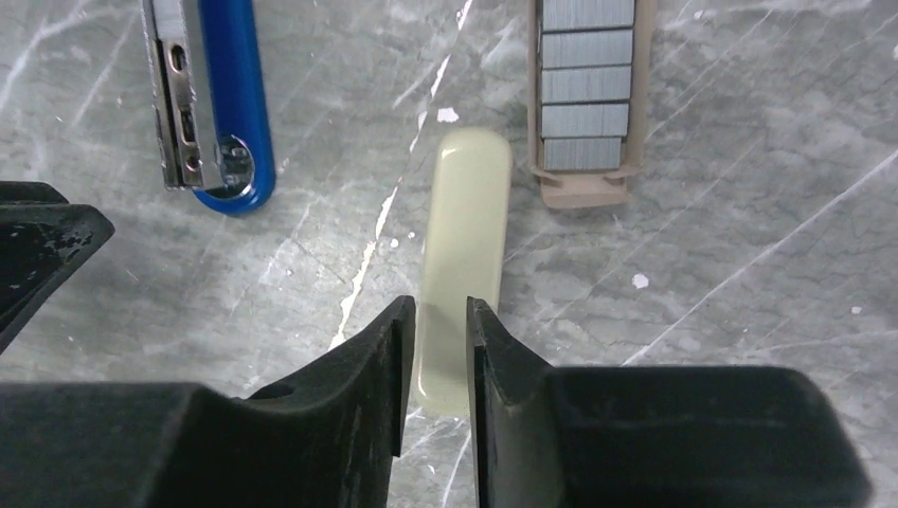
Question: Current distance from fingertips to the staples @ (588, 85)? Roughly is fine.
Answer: 11 centimeters

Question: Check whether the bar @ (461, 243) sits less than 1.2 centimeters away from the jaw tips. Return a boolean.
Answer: false

